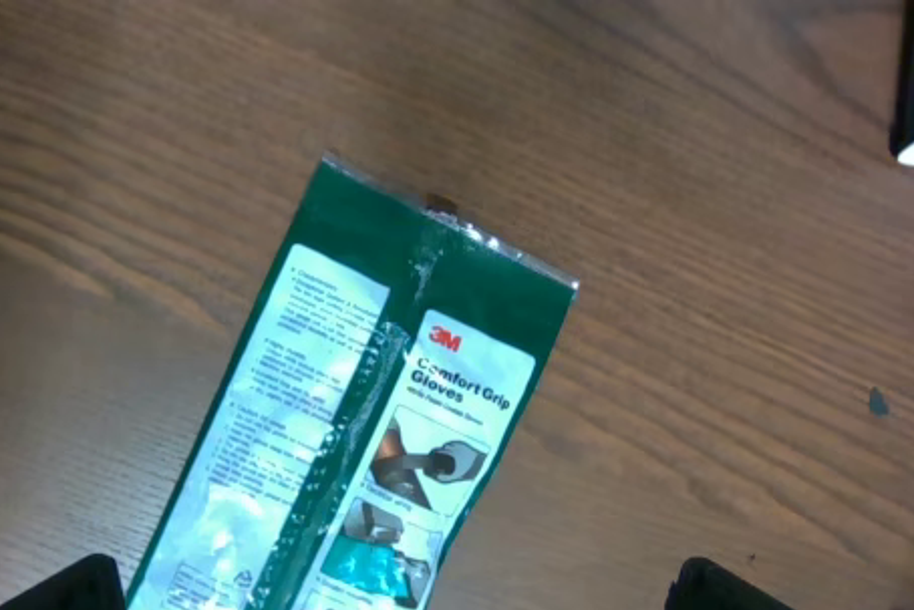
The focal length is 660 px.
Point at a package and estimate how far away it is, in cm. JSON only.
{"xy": [397, 341], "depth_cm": 30.6}
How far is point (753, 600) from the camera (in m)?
0.08
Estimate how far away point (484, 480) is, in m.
0.32
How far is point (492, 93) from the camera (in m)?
0.32
